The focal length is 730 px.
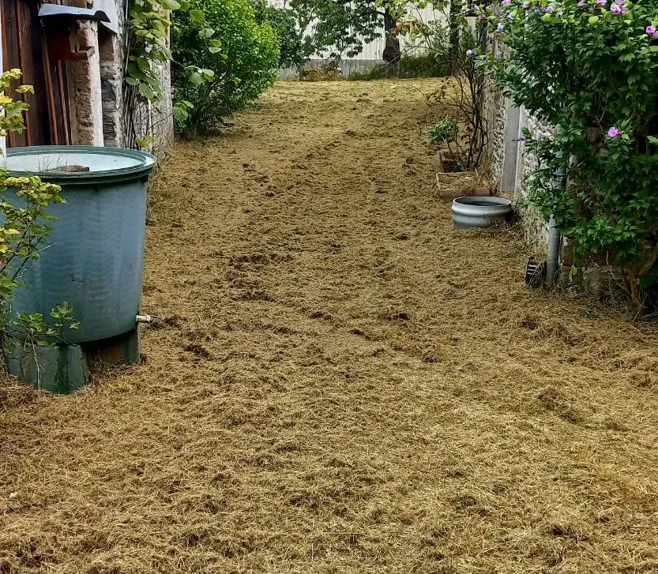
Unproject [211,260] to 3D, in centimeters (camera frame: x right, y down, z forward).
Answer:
(-98, -22, 612)

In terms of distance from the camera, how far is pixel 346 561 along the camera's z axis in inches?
101

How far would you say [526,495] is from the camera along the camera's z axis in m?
2.92

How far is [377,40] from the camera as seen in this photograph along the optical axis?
19.1 metres

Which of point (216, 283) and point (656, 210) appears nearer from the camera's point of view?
point (656, 210)

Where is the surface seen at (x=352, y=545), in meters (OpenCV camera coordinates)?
(0.09, 0.94, 2.65)

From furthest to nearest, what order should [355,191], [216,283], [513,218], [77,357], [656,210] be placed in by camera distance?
[355,191], [513,218], [216,283], [656,210], [77,357]

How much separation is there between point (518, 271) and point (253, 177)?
4.23 meters

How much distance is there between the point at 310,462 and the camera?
3167 mm

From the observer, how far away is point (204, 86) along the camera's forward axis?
35.1 ft

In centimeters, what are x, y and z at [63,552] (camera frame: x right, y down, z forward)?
(-93, 93, 257)

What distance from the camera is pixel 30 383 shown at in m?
3.63

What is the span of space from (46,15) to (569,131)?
344 cm

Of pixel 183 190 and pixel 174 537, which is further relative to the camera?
pixel 183 190

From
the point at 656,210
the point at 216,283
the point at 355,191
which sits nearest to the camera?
the point at 656,210

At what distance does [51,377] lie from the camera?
3.63 m

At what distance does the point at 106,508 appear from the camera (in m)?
2.81

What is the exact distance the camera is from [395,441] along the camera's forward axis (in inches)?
132

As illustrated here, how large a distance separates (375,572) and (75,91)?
4452 mm

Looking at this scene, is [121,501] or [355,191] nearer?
[121,501]

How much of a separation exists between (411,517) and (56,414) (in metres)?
1.75

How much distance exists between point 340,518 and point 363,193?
598 cm

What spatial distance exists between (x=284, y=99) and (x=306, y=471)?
11.8m
